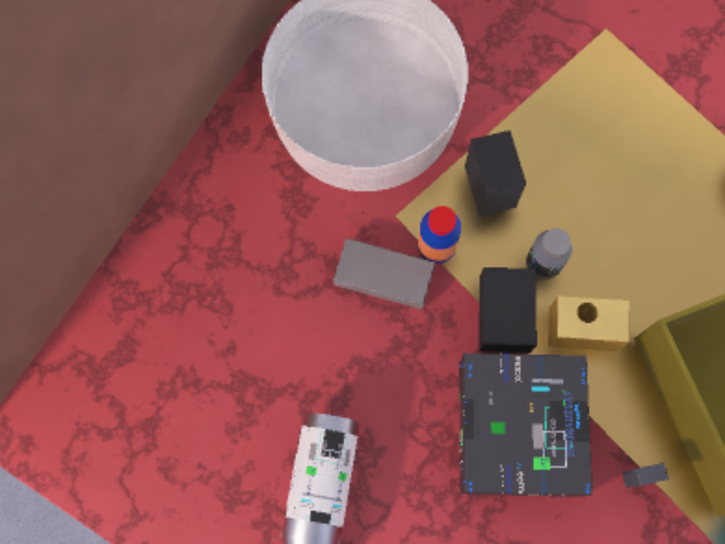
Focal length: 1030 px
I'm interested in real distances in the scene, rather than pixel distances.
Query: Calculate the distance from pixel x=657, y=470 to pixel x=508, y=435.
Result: Roughly 157 mm.
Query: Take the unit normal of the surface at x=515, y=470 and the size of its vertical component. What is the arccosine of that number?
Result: Roughly 0°.
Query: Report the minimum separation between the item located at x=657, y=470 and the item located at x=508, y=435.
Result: Roughly 46 mm.
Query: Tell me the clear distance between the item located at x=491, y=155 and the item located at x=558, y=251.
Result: Roughly 51 mm.
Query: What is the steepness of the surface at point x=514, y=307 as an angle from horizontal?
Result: Roughly 0°.
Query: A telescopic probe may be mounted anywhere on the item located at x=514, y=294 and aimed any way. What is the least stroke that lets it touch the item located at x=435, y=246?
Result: Roughly 39 mm.
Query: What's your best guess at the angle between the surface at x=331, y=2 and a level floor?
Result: Roughly 88°.
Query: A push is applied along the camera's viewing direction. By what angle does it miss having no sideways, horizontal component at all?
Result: Roughly 14°.
